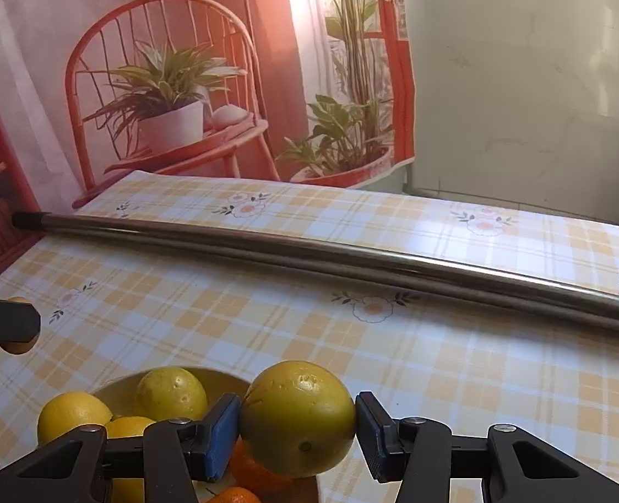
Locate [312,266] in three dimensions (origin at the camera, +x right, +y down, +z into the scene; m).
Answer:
(0.002, 0.013, 0.348)

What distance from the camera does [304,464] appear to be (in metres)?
0.118

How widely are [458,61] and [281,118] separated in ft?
2.083

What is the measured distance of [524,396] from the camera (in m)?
0.224

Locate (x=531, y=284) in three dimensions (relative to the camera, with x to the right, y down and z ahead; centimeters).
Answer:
(16.2, 1.9, 26.9)

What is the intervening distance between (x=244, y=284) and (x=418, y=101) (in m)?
1.117

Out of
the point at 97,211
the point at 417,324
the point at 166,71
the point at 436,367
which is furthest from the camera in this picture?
the point at 166,71

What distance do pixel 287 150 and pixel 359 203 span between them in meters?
0.570

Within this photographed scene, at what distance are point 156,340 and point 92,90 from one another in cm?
58.2

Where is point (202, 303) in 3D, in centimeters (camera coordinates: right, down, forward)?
(-9.3, 4.4, 34.8)

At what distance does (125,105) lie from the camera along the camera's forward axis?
70.8 centimetres

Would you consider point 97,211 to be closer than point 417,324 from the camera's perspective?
No

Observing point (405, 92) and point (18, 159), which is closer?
point (18, 159)

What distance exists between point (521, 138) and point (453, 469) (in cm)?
135.0

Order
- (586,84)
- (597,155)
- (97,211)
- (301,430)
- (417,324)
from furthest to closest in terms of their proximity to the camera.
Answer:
(597,155), (586,84), (97,211), (417,324), (301,430)

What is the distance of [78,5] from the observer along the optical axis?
1.853 ft

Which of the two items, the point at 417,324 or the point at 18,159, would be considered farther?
the point at 18,159

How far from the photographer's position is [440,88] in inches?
47.47

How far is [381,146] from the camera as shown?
1139 millimetres

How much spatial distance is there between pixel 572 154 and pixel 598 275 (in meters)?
1.080

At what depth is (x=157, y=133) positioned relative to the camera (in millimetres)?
771

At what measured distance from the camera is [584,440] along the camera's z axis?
0.619 feet

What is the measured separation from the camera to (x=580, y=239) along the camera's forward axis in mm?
352
